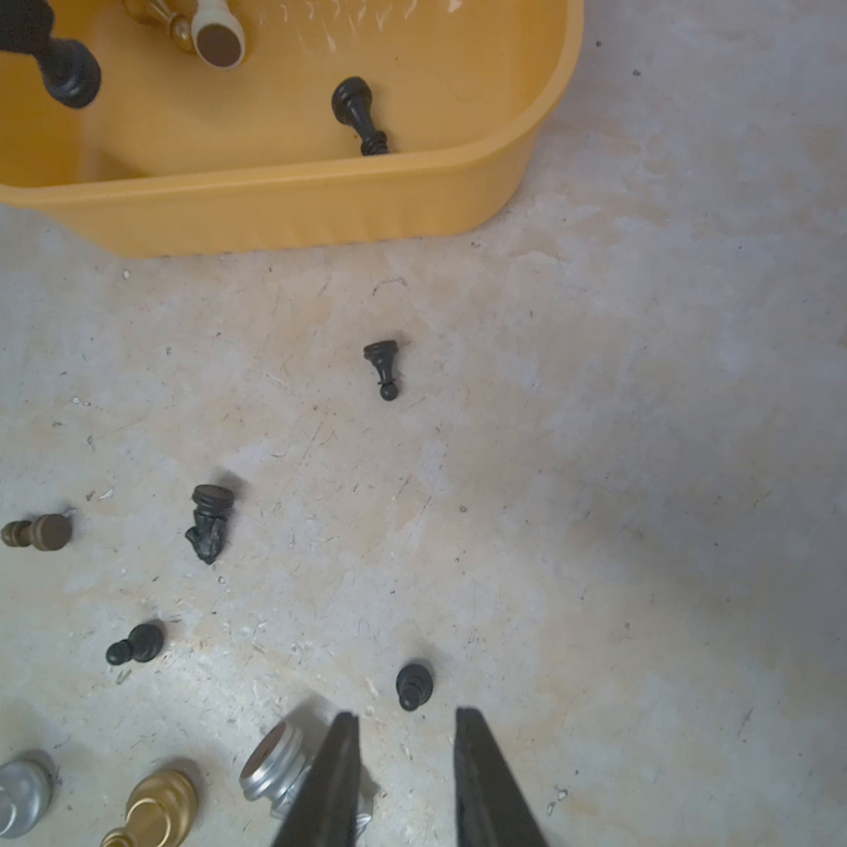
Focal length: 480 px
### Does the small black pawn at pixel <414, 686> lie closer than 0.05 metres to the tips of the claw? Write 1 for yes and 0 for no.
0

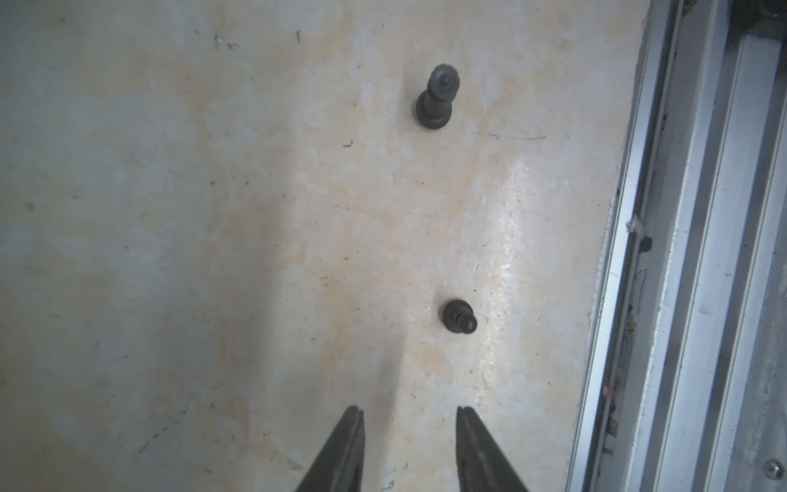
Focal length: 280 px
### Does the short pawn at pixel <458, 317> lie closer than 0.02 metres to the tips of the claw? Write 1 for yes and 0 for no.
0

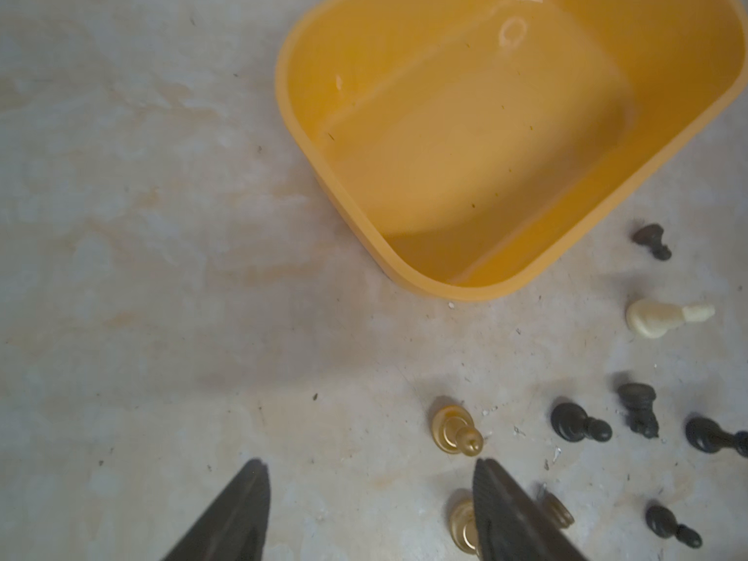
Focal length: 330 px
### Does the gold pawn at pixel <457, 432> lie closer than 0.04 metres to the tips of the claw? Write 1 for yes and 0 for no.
0

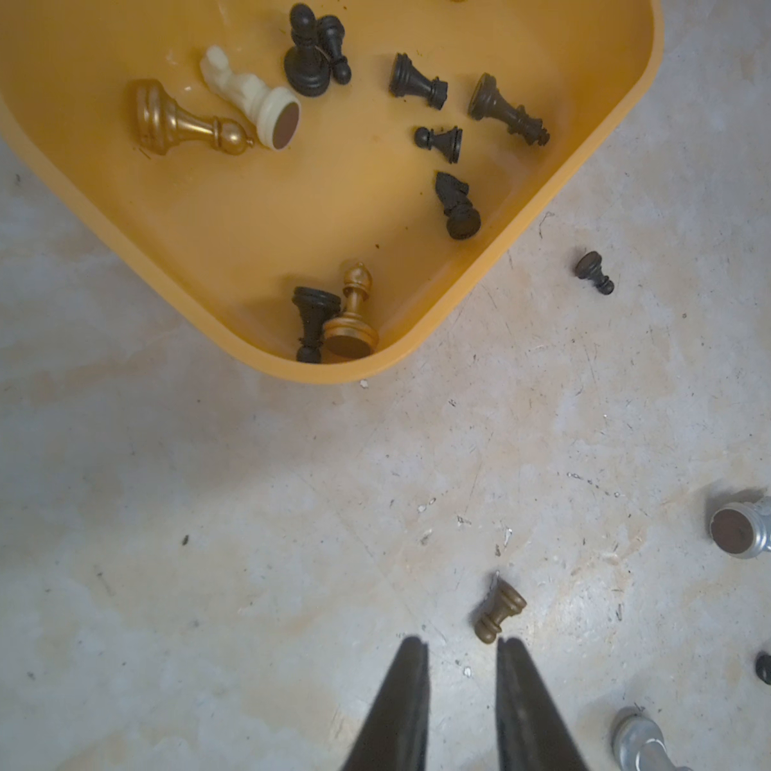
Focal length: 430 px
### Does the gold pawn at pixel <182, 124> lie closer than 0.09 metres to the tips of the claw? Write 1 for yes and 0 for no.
0

